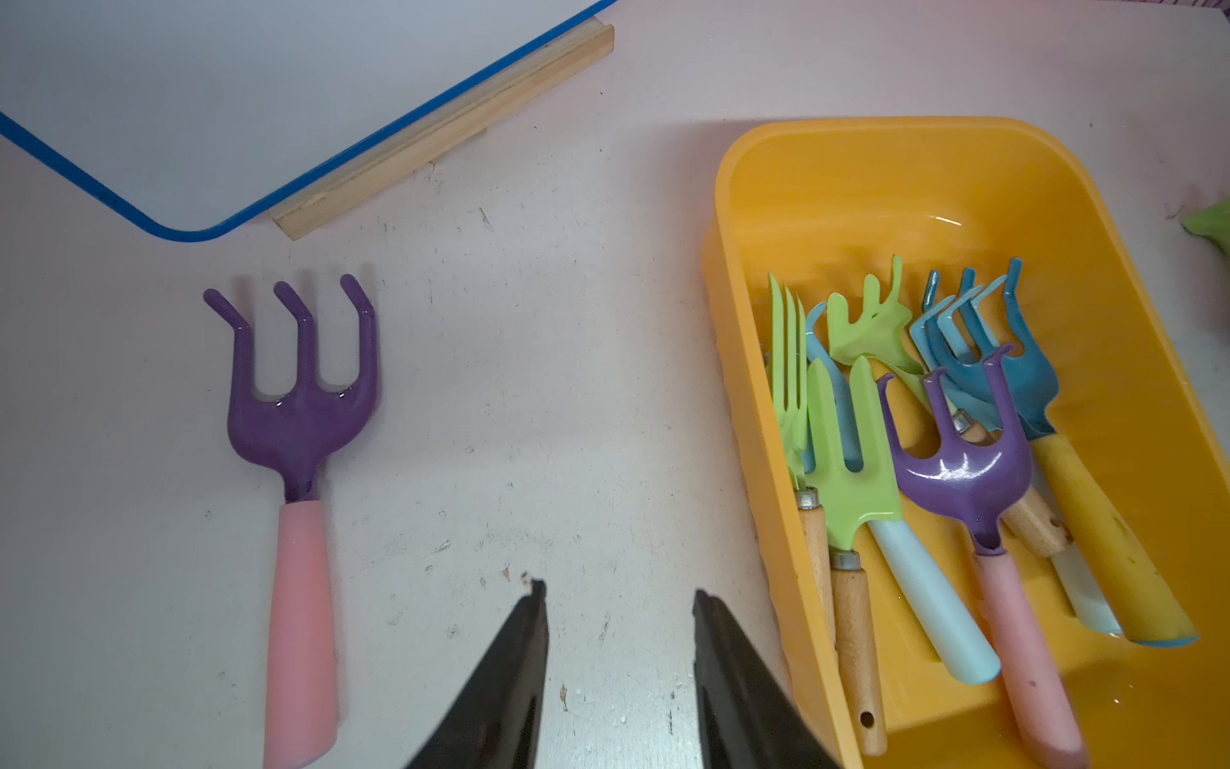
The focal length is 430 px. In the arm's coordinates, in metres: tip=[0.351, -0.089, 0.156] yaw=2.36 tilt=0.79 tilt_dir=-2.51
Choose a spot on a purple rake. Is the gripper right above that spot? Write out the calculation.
Purple rake: pixel (299, 413)
Where the gripper would land: (576, 566)
Offset right in the picture ≈ -0.145 m
Offset up in the picture ≈ 0.071 m
Picture right, in the arm's axes = (cos(yaw), sin(yaw)) = (cos(2.36), sin(2.36)) = (-0.710, 0.704)
Picture up, in the arm's axes = (-sin(yaw), cos(yaw)) = (-0.704, -0.710)
Move = offset right × picture right + offset up × picture up = -0.145 × (-0.710, 0.704) + 0.071 × (-0.704, -0.710) = (0.053, -0.152) m
New position = tip + move = (0.351, -0.089) + (0.053, -0.152) = (0.404, -0.241) m
Distance to move = √(0.053² + (-0.152)²) = 0.161 m
Lined up (within 0.02 m)? 0.161 ≥ 0.02, so no
